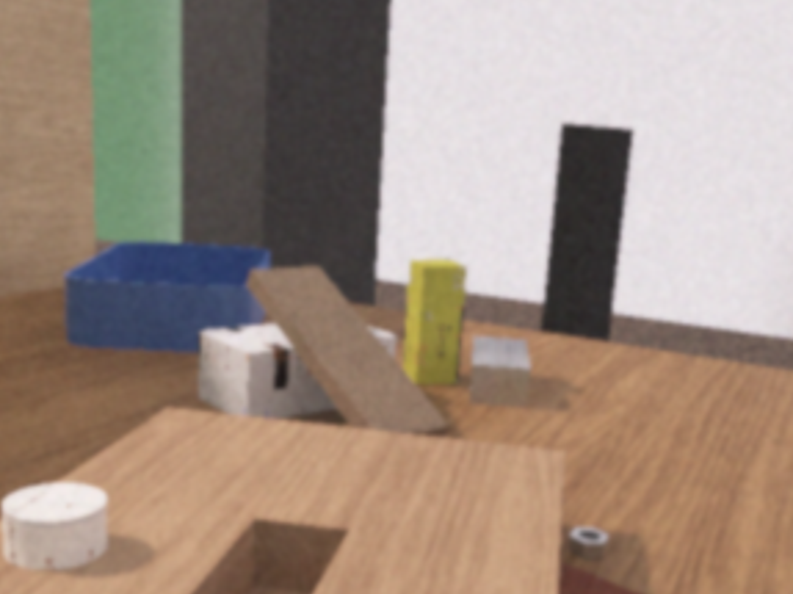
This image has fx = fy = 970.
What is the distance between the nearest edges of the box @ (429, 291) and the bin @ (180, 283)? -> approx. 10.8 centimeters
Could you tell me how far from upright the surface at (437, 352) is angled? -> approx. 0 degrees
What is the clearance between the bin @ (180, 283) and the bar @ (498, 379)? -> approx. 14.6 centimeters
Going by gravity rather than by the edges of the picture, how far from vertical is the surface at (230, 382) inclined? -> approx. 0 degrees
